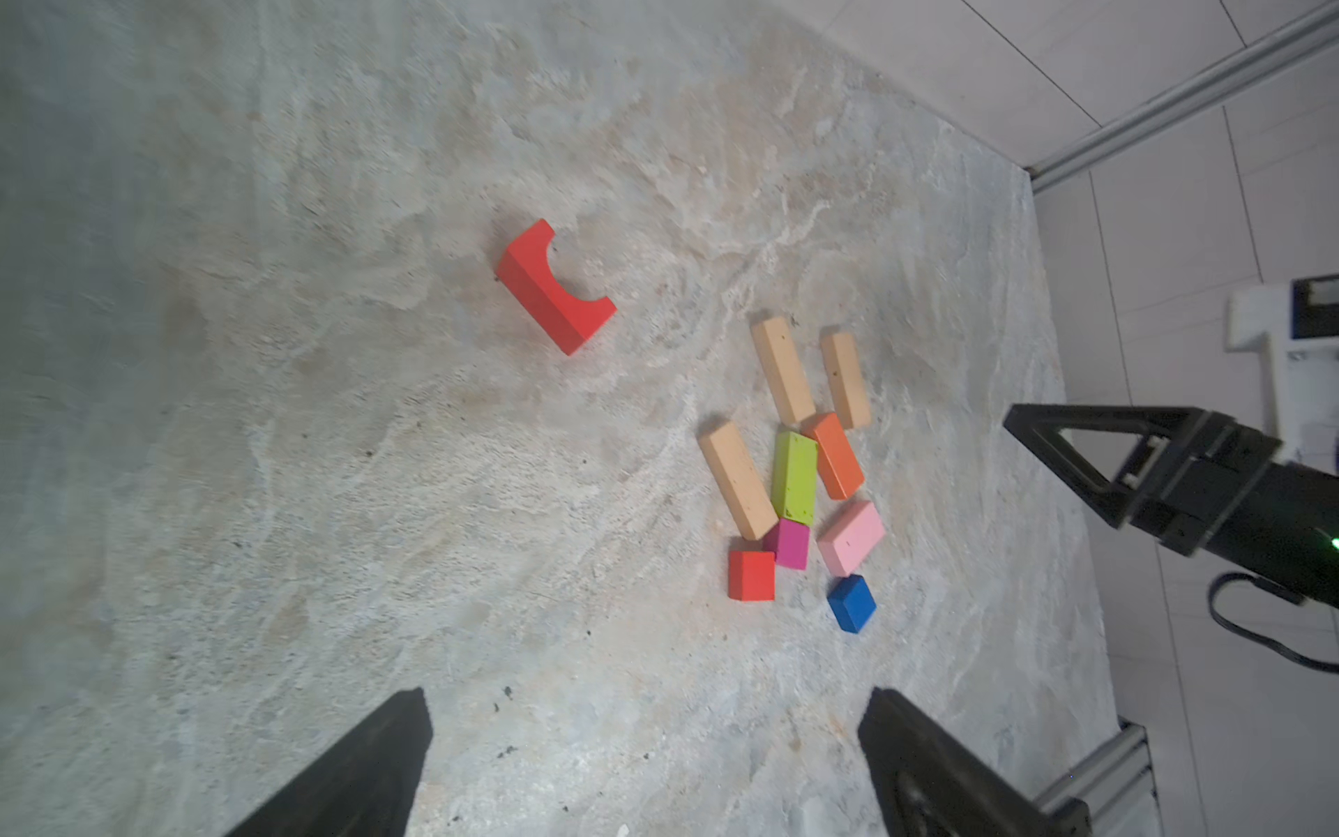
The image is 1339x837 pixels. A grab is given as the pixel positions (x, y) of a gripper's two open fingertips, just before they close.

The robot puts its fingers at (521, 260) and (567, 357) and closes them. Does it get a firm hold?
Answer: No

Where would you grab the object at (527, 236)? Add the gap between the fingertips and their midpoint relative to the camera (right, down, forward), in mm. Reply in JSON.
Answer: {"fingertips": [[490, 248], [603, 349]], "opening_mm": 81, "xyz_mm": [-56, -79, 272]}

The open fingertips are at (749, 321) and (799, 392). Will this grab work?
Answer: No

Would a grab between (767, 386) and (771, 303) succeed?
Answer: No

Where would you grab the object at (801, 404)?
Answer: [[750, 386], [803, 352]]

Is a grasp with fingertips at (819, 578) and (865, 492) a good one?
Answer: Yes

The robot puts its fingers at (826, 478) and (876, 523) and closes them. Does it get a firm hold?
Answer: No

